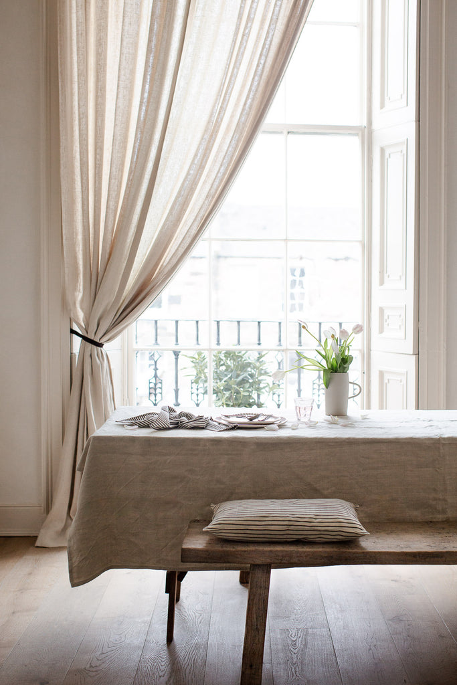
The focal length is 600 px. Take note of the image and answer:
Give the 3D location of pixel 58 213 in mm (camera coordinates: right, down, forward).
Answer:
(-855, -652, 3035)

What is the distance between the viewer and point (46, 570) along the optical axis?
262 cm

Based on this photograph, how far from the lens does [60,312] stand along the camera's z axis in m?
3.06

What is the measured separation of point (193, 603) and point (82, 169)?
6.65 ft

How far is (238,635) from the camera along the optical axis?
2.09 meters

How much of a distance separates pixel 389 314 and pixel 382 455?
153cm

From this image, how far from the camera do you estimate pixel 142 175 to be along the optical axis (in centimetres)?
288

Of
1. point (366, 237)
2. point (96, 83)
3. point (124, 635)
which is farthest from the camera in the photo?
point (366, 237)

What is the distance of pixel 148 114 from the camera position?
2865 millimetres

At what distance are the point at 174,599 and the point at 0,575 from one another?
0.95 metres

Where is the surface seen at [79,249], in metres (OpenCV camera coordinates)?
(-0.74, -0.46, 2.99)

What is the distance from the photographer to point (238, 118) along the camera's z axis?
2930mm

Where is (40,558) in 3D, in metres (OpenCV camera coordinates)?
(-0.86, 0.99, 2.76)

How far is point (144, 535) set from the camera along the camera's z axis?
2.01 meters

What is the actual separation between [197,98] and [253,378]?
5.23ft

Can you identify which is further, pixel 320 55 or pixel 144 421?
pixel 320 55

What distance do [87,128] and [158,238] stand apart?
2.07 ft

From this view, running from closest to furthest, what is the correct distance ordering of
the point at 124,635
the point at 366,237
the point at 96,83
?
the point at 124,635, the point at 96,83, the point at 366,237

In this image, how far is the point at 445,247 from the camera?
3.21 meters

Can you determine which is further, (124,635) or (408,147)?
(408,147)

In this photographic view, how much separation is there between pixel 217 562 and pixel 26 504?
1.71 meters

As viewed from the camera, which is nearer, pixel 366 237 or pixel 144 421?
pixel 144 421

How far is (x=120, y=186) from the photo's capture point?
293 cm
